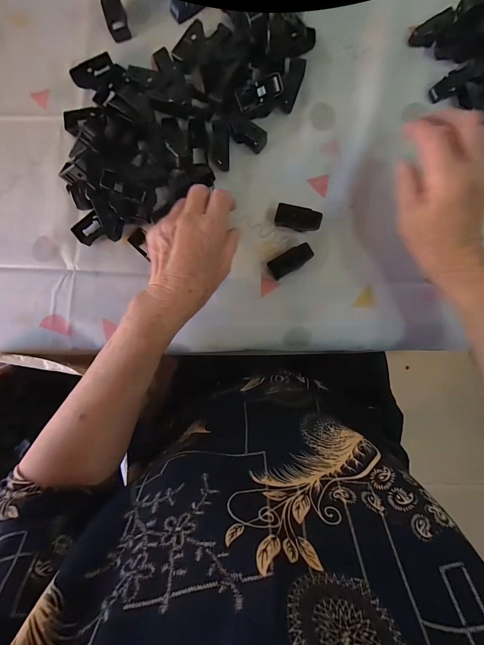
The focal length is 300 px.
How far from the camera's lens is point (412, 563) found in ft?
0.665

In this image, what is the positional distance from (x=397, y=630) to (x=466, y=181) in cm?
30.1

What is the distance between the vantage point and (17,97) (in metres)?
0.365

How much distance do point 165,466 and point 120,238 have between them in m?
0.253

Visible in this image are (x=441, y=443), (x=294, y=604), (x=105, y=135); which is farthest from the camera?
(x=441, y=443)

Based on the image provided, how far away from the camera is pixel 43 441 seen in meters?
0.269

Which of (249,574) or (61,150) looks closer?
(249,574)

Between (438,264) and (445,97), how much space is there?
21.2cm

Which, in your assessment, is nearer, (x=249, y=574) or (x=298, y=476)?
(x=249, y=574)

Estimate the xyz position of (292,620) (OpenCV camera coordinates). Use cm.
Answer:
(2.6, 14.8, 15.4)

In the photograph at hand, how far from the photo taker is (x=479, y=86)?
30.4 cm

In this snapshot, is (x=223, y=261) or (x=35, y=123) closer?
(x=223, y=261)

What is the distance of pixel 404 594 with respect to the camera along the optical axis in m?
0.182

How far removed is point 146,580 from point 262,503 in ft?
0.284

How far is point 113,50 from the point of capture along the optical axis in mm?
343

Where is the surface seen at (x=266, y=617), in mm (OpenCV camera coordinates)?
(13, 148, 156)

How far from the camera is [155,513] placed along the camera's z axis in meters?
0.225

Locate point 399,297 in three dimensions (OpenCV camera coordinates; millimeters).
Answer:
(176, -29, 330)

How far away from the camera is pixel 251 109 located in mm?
327

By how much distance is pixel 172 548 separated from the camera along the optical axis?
19.9cm

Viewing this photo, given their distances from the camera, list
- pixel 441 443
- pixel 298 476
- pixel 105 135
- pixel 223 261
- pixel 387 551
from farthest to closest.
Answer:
pixel 441 443 > pixel 105 135 > pixel 223 261 > pixel 298 476 > pixel 387 551

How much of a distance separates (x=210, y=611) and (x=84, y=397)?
0.602ft

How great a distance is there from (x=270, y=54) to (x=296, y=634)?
466 mm
